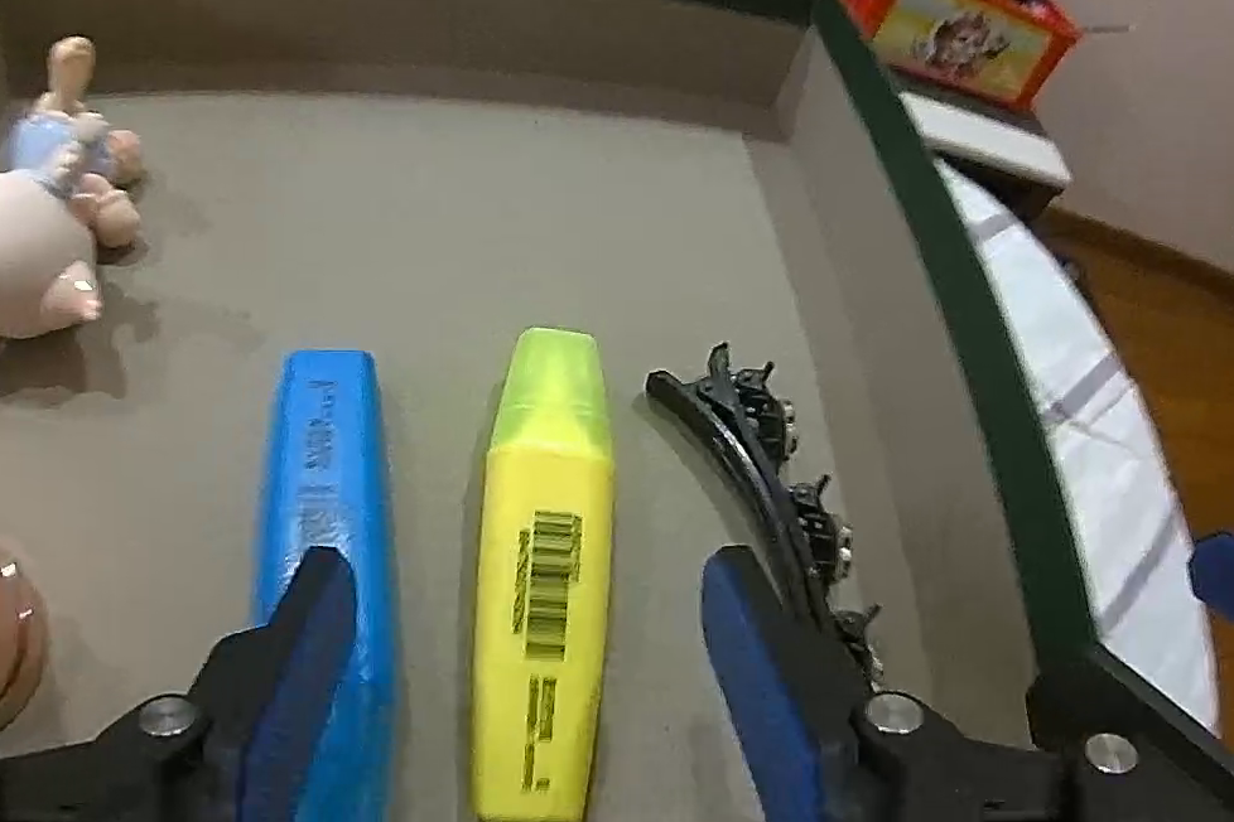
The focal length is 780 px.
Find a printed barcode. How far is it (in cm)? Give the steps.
Location: (557, 532)
Endpoints: (548, 659), (557, 512)
Size in pixels = √((557 - 548)² + (659 - 512)²) = 147 px
Actual size ≈ 2.9 cm
Depth = focal length · actual size / size in pixels = 780 · 2.9 / 147 = 15.4 cm
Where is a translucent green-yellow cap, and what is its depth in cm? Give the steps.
Location: (550, 401)
Endpoints: (503, 386), (604, 395)
Size in pixels = √((604 - 503)² + (395 - 386)²) = 101 px
Actual size ≈ 2.2 cm
Depth = focal length · actual size / size in pixels = 780 · 2.2 / 101 = 17.0 cm
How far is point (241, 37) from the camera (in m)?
0.22
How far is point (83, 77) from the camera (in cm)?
17.8
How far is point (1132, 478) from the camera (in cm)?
20.3
